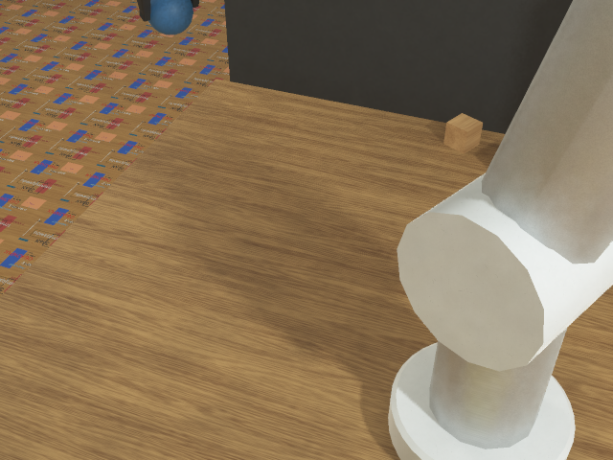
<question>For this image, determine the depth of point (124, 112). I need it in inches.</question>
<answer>87.5</answer>
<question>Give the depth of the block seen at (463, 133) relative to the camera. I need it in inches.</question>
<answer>35.5</answer>
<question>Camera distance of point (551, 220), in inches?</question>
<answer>15.7</answer>
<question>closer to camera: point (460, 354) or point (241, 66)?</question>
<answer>point (460, 354)</answer>
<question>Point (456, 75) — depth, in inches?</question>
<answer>39.4</answer>
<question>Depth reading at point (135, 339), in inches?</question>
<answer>26.7</answer>
